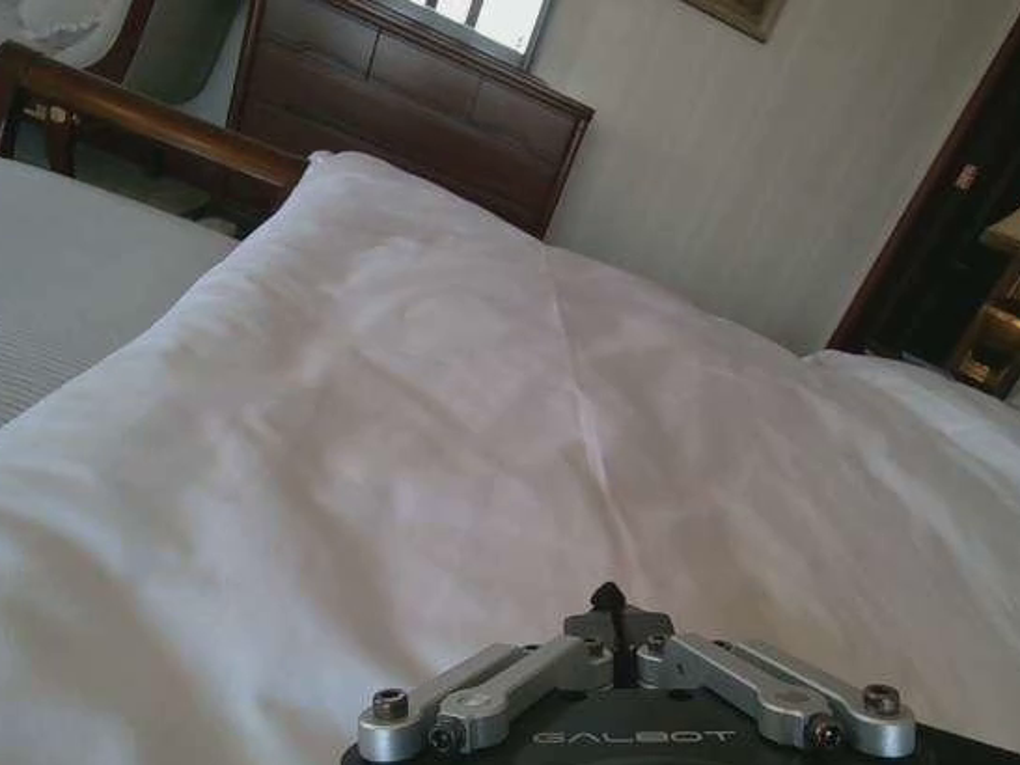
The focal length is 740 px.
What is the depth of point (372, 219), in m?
0.894
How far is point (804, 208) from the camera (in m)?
3.312
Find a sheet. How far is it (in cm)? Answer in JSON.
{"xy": [413, 424], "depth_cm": 45.8}
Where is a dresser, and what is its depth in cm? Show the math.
Position in the image: (338, 75)
Opposite edges: (248, 46), (574, 159)
Span in the image = sqrt((574 - 248)**2 + (159 - 46)**2) = 345 px
Actual span ~ 113.2 cm
Depth = focal length * actual span / span in the image = 740 * 113.2 / 345 = 242.8 cm
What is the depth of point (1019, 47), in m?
2.971
